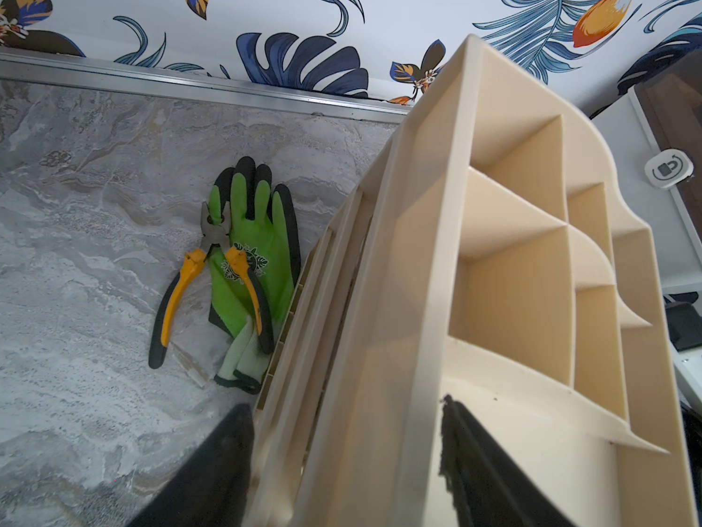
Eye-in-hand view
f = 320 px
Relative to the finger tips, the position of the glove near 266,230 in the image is higher.
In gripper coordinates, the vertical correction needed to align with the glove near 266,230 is 0.060 m down.
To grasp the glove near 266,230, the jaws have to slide left.
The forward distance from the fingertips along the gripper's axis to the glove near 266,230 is 0.261 m.
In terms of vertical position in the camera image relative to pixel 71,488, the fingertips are further up.
